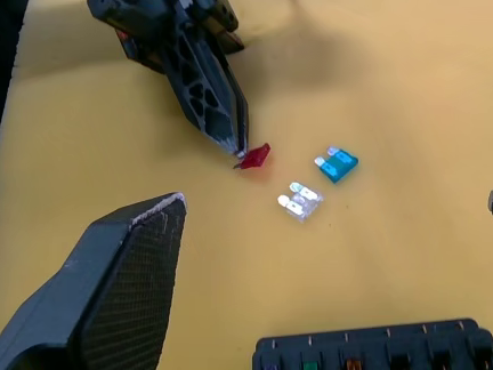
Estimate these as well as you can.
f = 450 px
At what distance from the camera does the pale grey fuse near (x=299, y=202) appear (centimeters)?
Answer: 22.9 cm.
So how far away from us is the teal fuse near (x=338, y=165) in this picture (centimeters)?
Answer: 23.6 cm.
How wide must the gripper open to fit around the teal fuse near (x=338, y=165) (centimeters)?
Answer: 1.5 cm.
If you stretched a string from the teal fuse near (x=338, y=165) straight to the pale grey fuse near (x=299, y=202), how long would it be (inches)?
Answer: 1.1 in.
